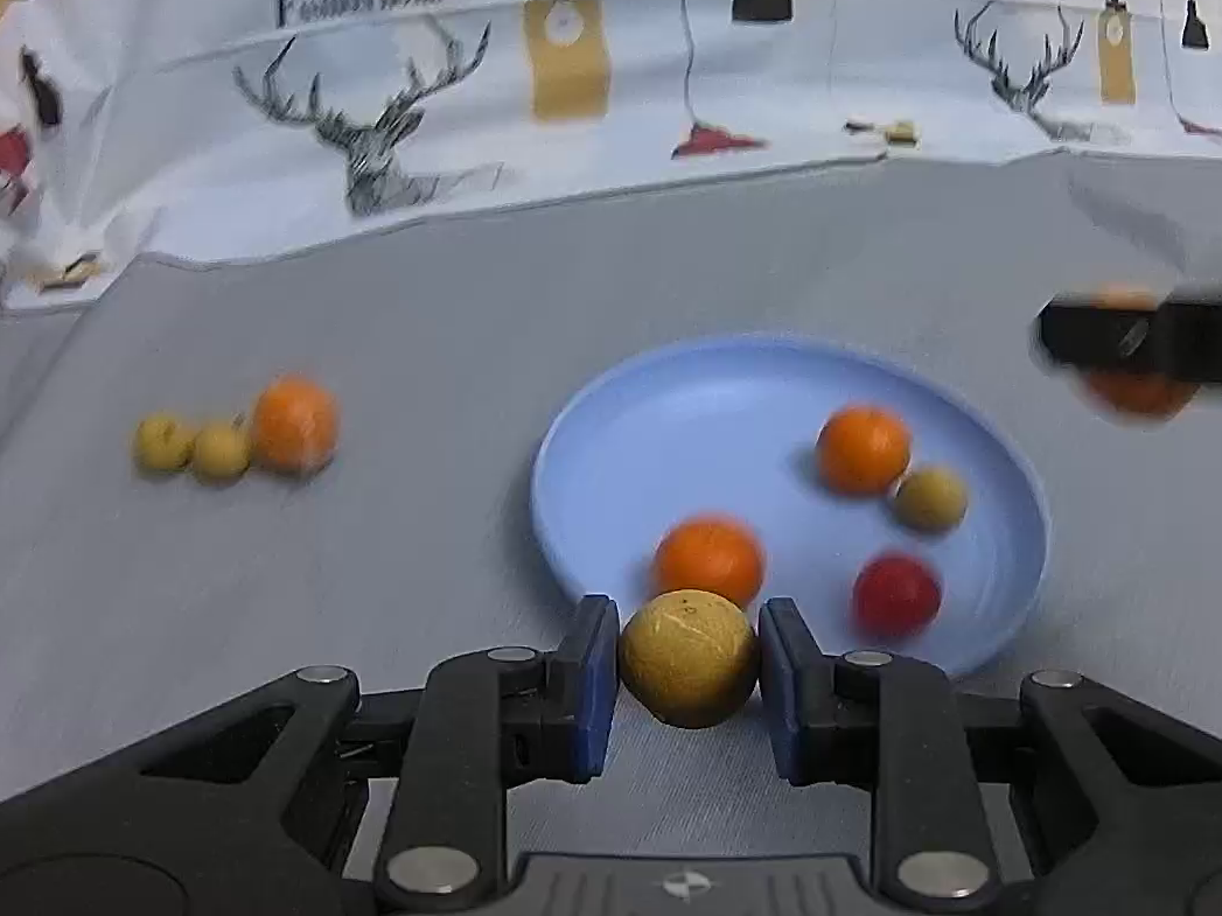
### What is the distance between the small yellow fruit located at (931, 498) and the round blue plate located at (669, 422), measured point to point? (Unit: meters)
around 0.119 meters

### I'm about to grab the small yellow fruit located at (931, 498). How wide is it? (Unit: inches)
around 1.1 inches

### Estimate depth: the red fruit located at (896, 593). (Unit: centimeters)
around 28.8 centimeters

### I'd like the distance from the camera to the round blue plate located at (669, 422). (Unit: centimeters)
around 37.9 centimeters

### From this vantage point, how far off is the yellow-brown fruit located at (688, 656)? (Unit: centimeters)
around 13.5 centimeters

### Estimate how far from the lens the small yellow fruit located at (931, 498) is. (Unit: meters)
around 0.330 meters

